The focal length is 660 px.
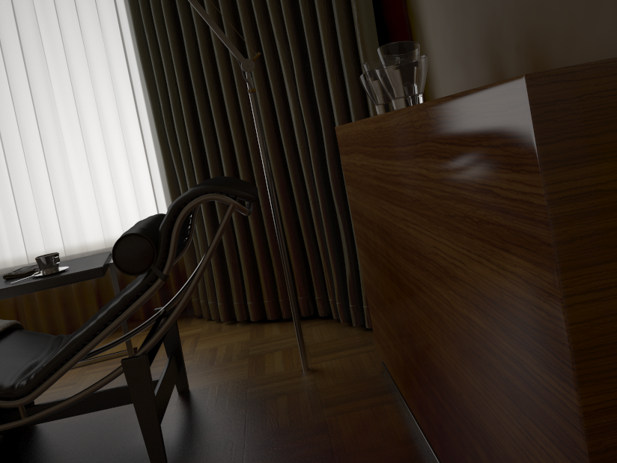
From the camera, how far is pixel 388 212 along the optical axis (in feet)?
5.19

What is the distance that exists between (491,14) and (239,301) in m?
2.07

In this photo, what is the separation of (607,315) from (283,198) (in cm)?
256

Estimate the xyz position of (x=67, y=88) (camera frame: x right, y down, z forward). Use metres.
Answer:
(-1.34, -0.80, 3.66)

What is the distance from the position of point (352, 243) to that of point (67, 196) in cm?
175

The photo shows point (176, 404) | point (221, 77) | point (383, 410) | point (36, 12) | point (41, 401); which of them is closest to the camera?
point (383, 410)

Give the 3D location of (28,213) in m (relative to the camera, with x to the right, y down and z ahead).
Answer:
(-1.56, -0.10, 3.72)

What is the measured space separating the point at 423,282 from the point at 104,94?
2.85 metres

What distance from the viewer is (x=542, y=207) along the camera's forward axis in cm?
67

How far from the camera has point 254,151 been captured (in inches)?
126

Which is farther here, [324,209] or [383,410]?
[324,209]

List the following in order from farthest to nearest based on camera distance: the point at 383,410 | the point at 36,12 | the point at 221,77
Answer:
the point at 36,12 > the point at 221,77 > the point at 383,410

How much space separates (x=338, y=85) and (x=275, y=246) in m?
0.91

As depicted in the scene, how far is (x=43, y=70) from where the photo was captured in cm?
362

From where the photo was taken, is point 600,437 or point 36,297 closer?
point 600,437

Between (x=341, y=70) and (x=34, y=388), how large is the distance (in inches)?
65.9

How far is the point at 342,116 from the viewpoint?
109 inches

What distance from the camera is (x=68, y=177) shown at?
369 cm

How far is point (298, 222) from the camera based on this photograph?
10.6ft

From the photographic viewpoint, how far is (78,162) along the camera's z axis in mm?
3723

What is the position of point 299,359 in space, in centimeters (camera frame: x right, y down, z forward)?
(-3, 52, 274)

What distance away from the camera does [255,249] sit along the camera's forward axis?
332cm

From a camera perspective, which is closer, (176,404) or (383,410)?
(383,410)
